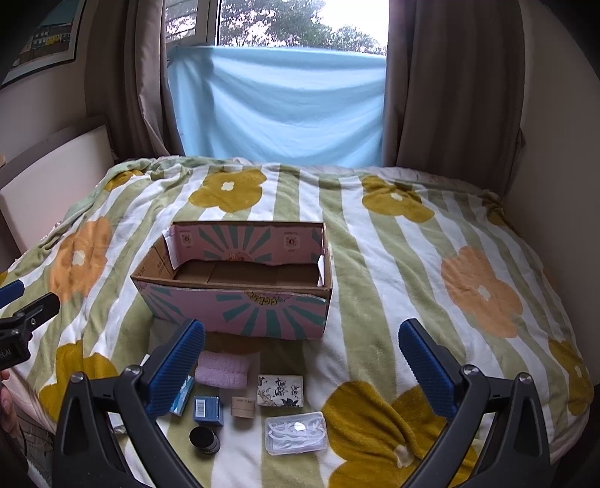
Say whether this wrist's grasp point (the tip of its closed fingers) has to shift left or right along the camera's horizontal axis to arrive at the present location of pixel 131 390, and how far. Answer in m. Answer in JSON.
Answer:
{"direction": "left", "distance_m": 0.054}

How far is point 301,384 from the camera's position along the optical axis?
26.9 centimetres

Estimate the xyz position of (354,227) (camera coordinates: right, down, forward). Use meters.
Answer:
(0.129, -0.072, 0.519)

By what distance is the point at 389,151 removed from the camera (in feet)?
2.88

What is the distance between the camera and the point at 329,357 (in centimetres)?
30.0

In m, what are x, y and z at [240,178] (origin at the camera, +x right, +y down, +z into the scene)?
(-0.181, -0.251, 0.670)

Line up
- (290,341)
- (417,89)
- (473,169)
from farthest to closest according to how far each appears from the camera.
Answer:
1. (473,169)
2. (417,89)
3. (290,341)

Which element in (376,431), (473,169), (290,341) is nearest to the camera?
(376,431)

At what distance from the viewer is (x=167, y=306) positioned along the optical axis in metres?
0.29

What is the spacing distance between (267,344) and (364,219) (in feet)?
1.25

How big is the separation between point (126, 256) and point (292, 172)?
1.826 feet

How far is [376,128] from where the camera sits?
34.31 inches

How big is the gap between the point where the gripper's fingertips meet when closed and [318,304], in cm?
14.8

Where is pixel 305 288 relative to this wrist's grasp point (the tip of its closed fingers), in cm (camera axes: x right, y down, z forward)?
(0.7, -0.2, 13.5)

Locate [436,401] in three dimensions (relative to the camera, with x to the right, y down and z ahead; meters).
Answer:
(0.052, 0.053, 0.062)

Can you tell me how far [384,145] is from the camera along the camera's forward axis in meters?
0.87

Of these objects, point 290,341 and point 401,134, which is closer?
point 290,341

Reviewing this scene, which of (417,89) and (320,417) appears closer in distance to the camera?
(320,417)

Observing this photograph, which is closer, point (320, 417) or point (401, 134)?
point (320, 417)

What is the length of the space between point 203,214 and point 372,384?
521 mm

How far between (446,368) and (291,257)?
0.37 metres

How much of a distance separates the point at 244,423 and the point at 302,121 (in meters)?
1.02

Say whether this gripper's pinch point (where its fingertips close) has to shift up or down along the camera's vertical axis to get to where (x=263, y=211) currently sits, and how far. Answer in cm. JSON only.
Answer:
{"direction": "up", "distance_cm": 15.5}

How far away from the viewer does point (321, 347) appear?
0.31 m

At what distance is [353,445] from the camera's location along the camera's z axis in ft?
0.68

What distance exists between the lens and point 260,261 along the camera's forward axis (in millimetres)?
426

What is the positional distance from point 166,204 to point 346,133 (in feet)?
2.58
